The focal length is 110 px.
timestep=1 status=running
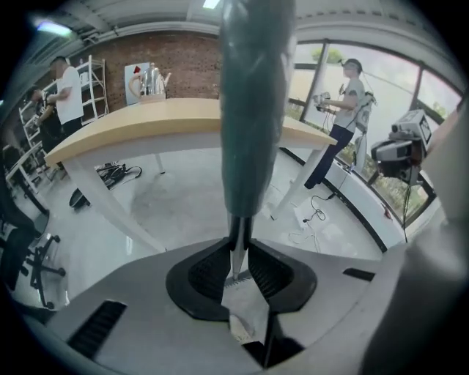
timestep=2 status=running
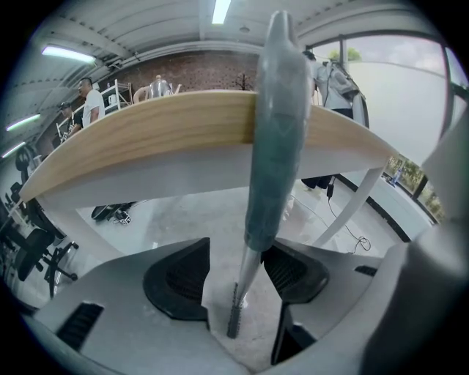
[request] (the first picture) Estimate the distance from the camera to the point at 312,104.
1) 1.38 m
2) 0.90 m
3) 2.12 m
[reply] 1
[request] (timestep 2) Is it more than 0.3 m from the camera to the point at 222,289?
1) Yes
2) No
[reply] 1
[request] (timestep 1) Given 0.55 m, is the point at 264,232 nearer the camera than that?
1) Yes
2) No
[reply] 2
